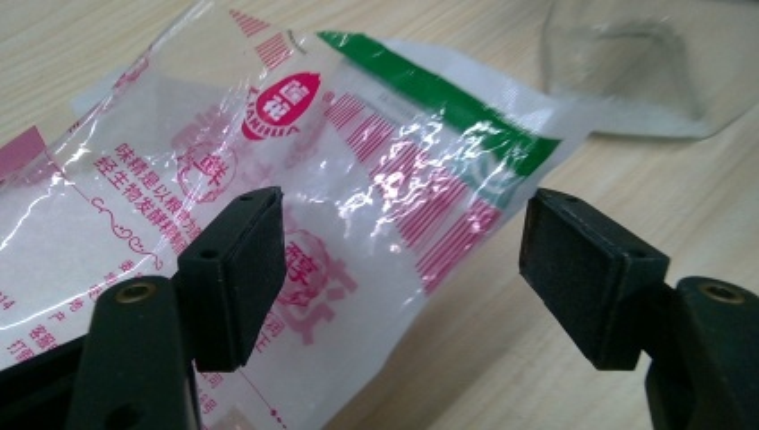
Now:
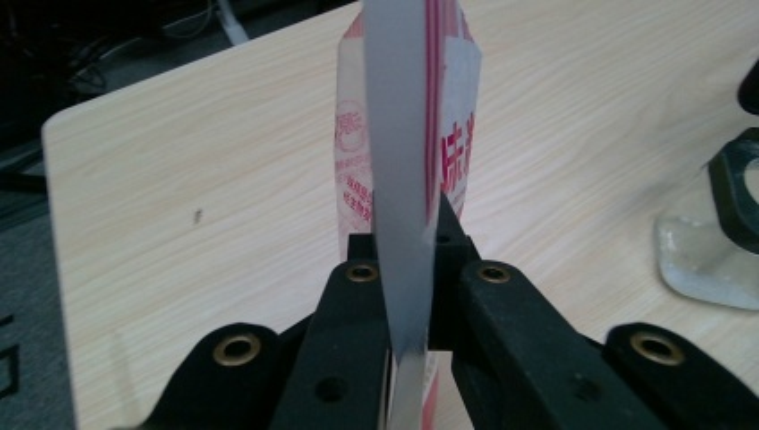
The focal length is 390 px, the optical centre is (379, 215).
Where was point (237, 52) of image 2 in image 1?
out of view
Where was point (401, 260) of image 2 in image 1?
moved
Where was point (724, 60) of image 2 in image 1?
out of view
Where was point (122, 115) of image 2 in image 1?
out of view
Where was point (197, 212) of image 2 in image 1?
out of view
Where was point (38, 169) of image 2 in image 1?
out of view
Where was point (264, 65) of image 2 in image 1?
out of view
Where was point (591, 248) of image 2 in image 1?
hidden
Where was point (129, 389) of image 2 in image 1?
out of view
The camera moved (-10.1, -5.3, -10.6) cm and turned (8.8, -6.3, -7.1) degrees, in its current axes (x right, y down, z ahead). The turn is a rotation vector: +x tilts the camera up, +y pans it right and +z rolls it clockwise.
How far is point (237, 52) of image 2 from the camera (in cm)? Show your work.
Match in image 1: out of view, so can't triangulate
Depth by eye ≈ 45.0 cm
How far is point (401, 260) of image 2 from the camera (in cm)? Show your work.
Match in image 1: it moved, so can't triangulate
Depth by eye ≈ 6.6 cm
